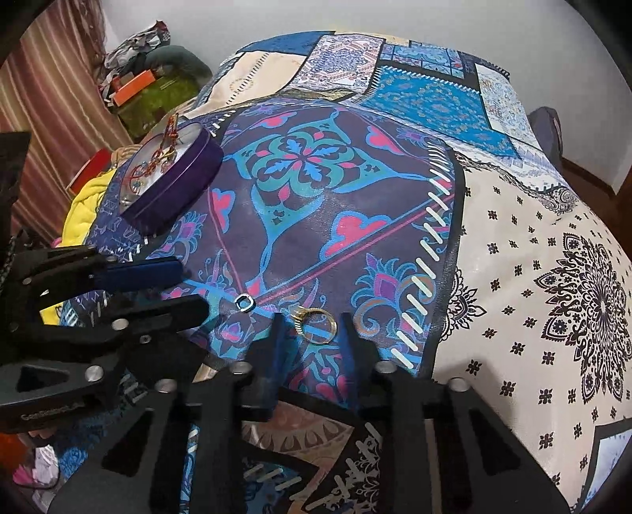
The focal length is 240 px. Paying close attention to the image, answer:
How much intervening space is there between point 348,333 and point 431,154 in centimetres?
14.2

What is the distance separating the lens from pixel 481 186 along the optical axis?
12.2cm

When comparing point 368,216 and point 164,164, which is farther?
point 164,164

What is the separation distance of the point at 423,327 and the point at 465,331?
0.078 feet

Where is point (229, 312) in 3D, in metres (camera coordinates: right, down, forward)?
(-0.045, 0.029, 0.133)

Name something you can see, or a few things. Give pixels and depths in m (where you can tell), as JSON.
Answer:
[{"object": "patchwork bedspread", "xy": [514, 257], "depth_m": 0.102}, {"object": "striped curtain", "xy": [51, 99]}, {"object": "small silver ring", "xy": [245, 303]}, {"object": "gold ring", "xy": [315, 324]}]

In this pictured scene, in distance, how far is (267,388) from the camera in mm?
73

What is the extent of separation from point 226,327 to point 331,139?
0.147 meters

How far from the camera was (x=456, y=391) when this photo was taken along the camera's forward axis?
0.061 meters

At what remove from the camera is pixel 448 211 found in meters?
0.123

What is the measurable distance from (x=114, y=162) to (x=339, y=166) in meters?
1.065

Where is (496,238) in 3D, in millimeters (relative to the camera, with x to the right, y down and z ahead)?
(108, -13, 109)

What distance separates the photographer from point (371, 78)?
368 millimetres

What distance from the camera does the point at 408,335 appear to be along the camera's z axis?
4.53 inches

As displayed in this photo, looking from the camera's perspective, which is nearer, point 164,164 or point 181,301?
point 181,301

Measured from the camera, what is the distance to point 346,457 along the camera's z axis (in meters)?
0.085

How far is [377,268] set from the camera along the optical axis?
126mm

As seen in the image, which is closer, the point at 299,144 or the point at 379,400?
the point at 379,400
